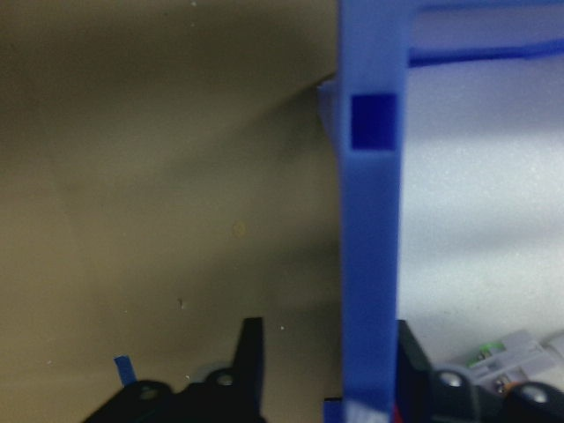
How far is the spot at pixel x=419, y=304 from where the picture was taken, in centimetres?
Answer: Roughly 21.4 centimetres.
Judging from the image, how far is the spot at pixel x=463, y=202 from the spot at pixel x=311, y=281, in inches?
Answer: Roughly 3.4 inches.
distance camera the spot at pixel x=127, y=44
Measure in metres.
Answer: Roughly 0.189 metres.
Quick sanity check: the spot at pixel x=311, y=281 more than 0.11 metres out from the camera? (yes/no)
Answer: Yes.
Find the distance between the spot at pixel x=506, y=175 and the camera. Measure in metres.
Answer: Roughly 0.188 metres.
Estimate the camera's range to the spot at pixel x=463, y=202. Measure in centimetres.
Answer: Roughly 19.3 centimetres.
